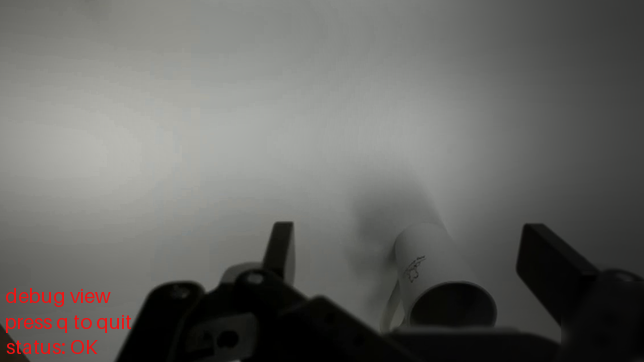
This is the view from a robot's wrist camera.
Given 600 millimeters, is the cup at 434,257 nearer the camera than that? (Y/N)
Y
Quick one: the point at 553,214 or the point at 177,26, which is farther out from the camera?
point at 553,214
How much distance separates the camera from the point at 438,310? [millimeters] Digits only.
424
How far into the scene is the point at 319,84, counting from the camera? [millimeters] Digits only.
431
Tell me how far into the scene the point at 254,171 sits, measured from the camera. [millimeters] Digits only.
468
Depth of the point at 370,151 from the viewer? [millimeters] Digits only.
459
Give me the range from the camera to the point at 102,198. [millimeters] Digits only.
481
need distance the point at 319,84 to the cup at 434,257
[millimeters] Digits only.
210
